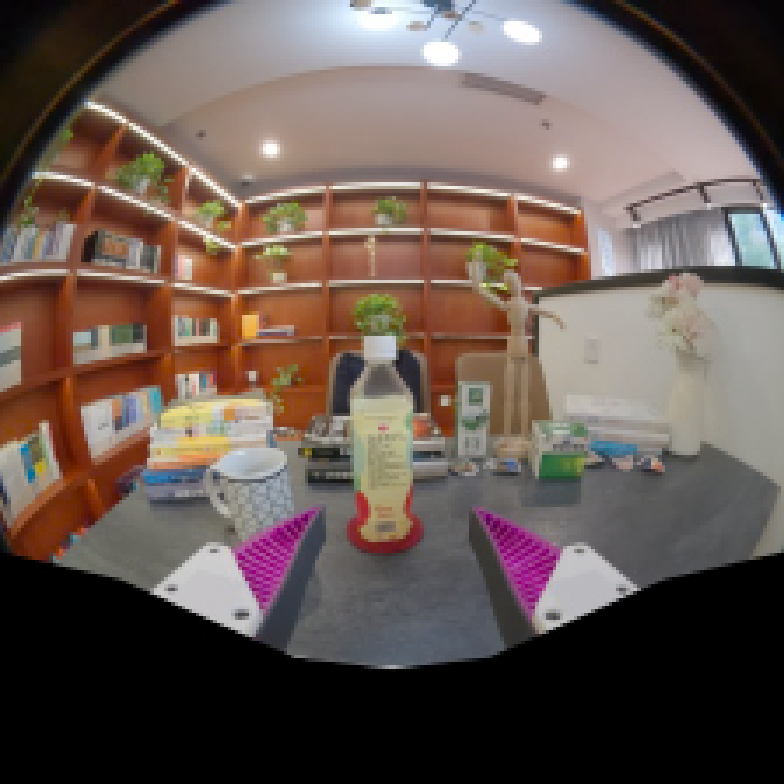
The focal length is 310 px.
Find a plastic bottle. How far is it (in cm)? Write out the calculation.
Location: (379, 400)
Opposite edges: (351, 444), (411, 444)
Span in pixels = 411 - 351 = 60 px
Physical span ~ 5.3 cm
Distance from the camera = focal length * physical span / span in pixels = 310 * 5.3 / 60 = 27.4 cm
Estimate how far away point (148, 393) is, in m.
1.344
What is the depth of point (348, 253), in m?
2.363
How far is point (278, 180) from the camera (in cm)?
207.5
